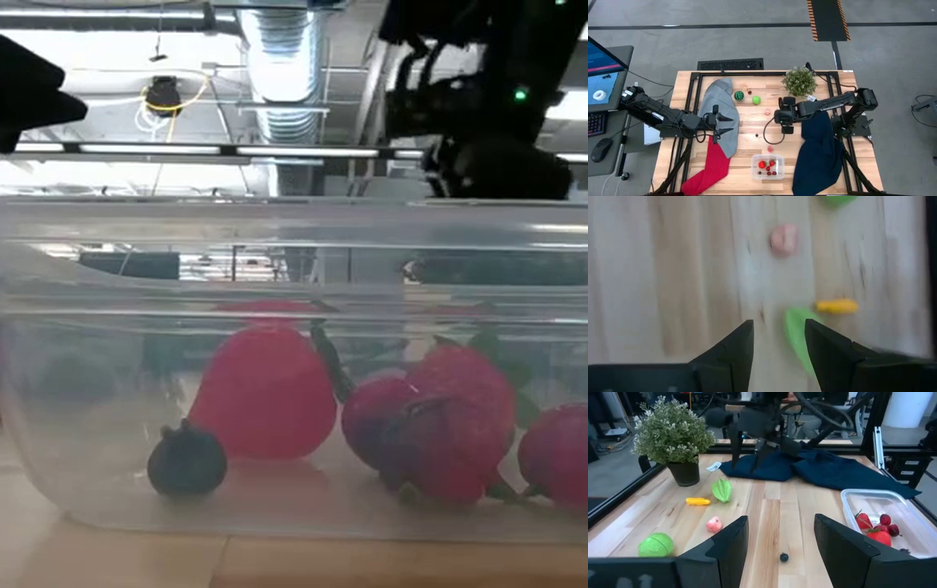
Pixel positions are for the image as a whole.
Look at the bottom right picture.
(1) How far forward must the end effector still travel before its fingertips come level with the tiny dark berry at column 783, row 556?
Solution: Around 14.9 centimetres to go.
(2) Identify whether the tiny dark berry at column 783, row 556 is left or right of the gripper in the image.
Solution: For the tiny dark berry at column 783, row 556, it's right.
